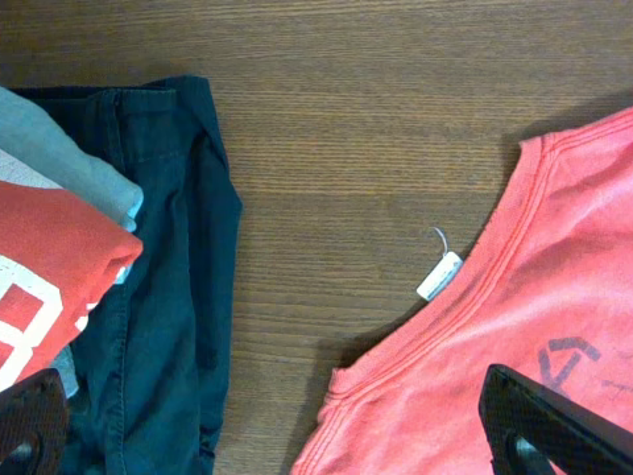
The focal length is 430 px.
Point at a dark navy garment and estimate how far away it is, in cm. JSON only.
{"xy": [150, 347], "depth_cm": 22.3}
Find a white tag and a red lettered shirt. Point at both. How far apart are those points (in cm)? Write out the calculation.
White tag: pixel (447, 268), depth ≈ 25.4 cm
Red lettered shirt: pixel (567, 304), depth ≈ 24.3 cm
Gap in the image plane ≈ 6.8 cm
Depth gap = 25.4 − 24.3 = 1.1 cm
Distance = √(gap in the image plane² + depth gap²) = √(6.8² + 1.1²) = 6.9 cm
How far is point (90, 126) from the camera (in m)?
0.223
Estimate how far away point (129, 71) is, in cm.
27.8
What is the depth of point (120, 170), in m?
0.224
